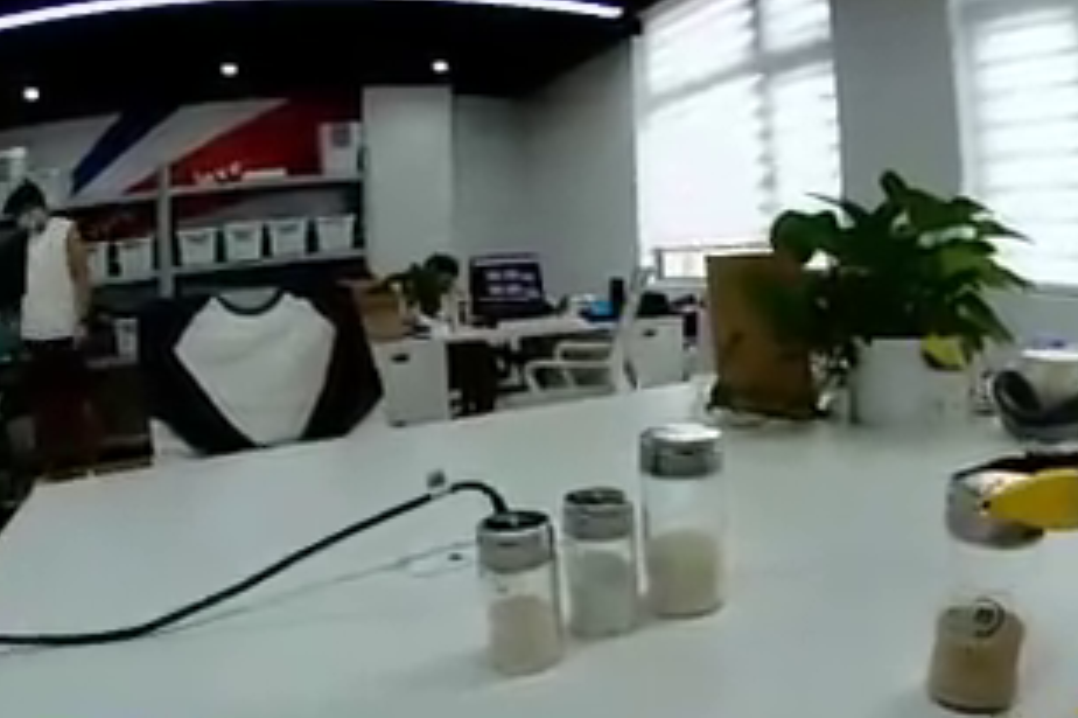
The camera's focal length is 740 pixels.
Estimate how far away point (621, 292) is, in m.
3.633
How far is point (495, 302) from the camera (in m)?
3.424
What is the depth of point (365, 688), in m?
0.398
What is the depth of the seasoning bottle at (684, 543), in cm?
49.7
